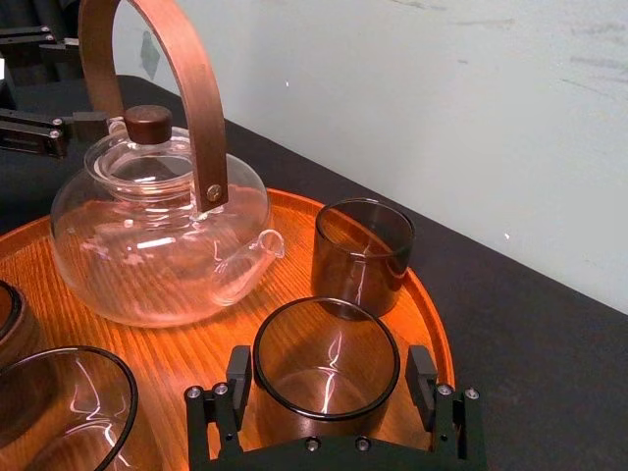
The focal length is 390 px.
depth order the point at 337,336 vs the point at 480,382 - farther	point at 480,382
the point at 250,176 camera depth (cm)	28
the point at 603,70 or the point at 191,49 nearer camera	point at 191,49
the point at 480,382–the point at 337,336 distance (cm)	11
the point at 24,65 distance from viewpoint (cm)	27
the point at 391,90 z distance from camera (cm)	38
